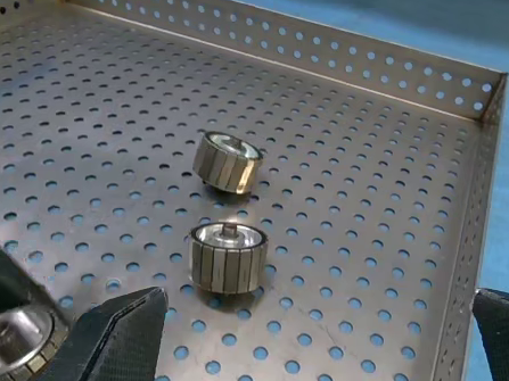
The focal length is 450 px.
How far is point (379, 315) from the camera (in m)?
0.21
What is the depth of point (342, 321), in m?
0.20
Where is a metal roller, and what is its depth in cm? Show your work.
Pixel: (226, 249)
Opposite edges: (190, 258), (264, 258)
Size in the image = 264 - 190 = 74 px
Actual size: about 3.2 cm
Distance from the camera = focal length * actual size / size in the image = 450 * 3.2 / 74 = 19.5 cm
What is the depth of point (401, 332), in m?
0.20
